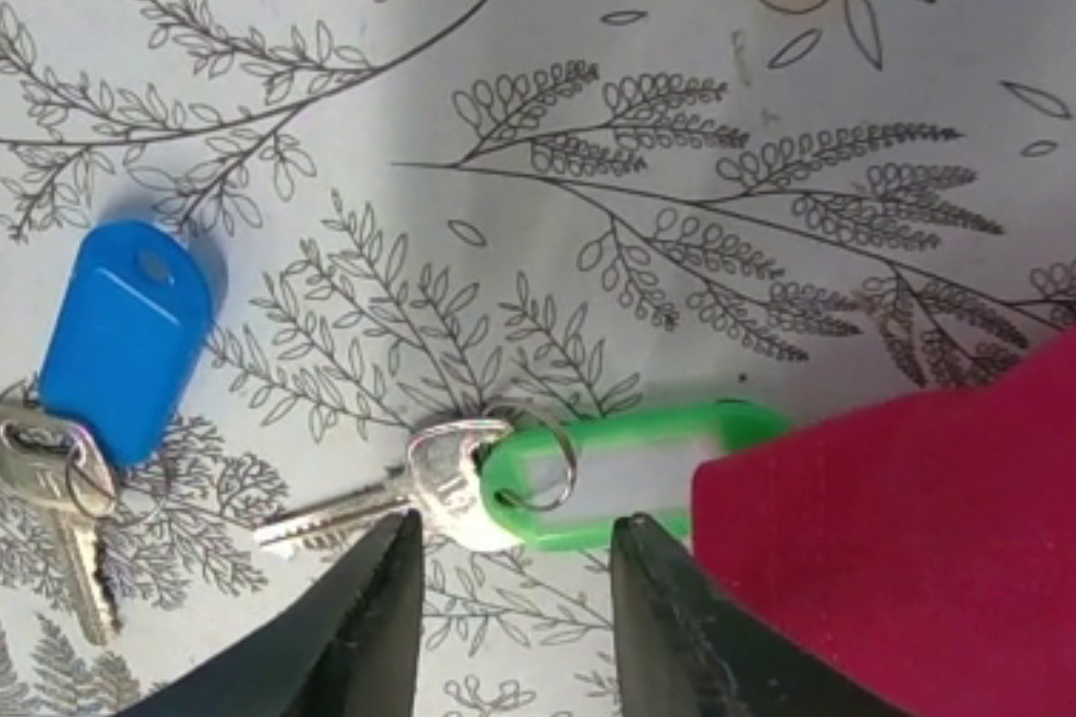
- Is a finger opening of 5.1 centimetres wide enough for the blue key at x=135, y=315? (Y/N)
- Y
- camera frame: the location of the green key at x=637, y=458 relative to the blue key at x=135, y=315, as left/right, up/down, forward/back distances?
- Right: 7.4 centimetres, down: 2.1 centimetres, forward: 0.5 centimetres
